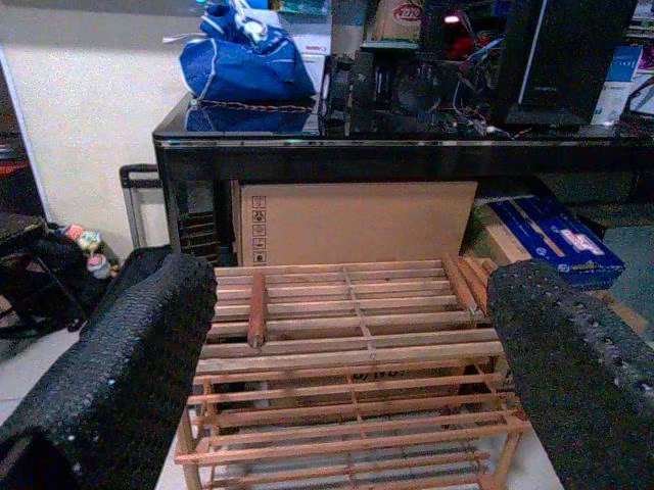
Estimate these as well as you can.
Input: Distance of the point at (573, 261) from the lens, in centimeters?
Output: Approximately 78.8 cm.
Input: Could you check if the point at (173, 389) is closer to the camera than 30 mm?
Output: No.
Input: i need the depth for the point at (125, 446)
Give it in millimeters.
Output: Approximately 62 mm.
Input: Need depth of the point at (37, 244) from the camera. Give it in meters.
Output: Approximately 1.110 m.
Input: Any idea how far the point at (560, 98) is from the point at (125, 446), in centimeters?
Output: Approximately 86.8 cm.
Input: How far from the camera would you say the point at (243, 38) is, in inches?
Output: Approximately 38.1 in.
